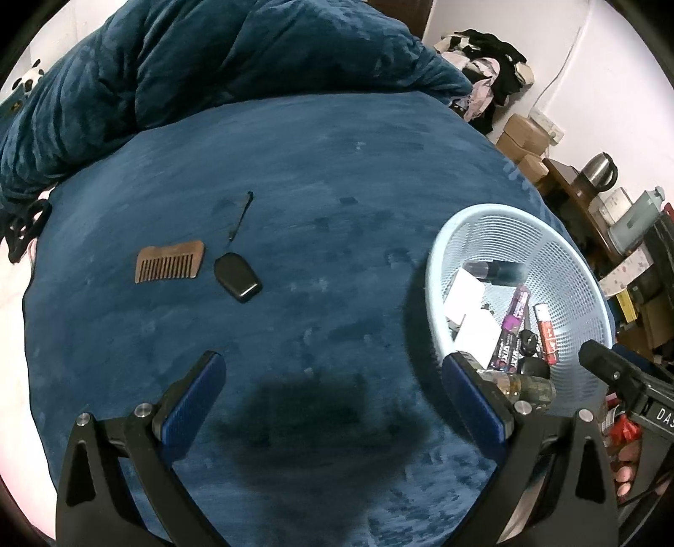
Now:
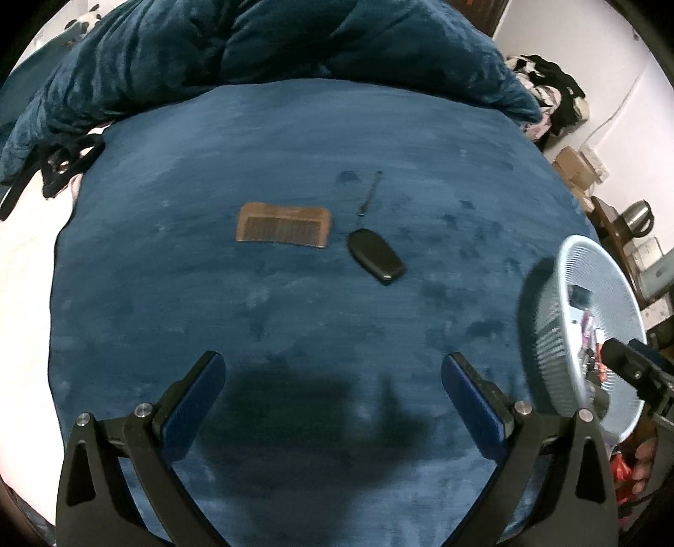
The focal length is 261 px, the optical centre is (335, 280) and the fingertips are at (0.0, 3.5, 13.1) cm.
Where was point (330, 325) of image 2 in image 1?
[197, 346]
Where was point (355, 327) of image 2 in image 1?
[216, 344]
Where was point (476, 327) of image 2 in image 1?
[343, 330]
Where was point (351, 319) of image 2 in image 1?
[214, 338]
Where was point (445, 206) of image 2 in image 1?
[320, 209]
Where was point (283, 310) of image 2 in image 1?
[164, 336]
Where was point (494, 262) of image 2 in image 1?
[372, 256]
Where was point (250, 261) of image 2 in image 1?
[142, 299]
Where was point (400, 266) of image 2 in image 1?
[256, 283]
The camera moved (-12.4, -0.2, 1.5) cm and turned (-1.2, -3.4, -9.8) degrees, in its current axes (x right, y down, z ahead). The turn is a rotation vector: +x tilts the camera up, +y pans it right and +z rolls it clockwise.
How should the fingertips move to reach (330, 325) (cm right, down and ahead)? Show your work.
In image 1: (197, 346)
Lens distortion: too large to triangulate
Depth ≈ 21.3 cm
Right of the camera = (x - centre x) × depth / focal length = (330 - 335) × 21.3 / 261 = -0.4 cm
Down from the camera = (y - centre y) × depth / focal length = (325 - 280) × 21.3 / 261 = 3.7 cm
Offset = (right, down, depth) - fingertips = (-0.4, 3.7, 21.3) - (0.0, 3.5, 13.1) = (-0.4, 0.2, 8.2) cm
Would closing now pinch that exact spot? no
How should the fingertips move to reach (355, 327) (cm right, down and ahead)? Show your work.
In image 1: (216, 344)
Lens distortion: too large to triangulate
Depth ≈ 21.5 cm
Right of the camera = (x - centre x) × depth / focal length = (355 - 335) × 21.5 / 261 = 1.6 cm
Down from the camera = (y - centre y) × depth / focal length = (327 - 280) × 21.5 / 261 = 3.9 cm
Offset = (right, down, depth) - fingertips = (1.6, 3.9, 21.5) - (0.0, 3.5, 13.1) = (1.6, 0.4, 8.4) cm
Would closing now pinch that exact spot? no
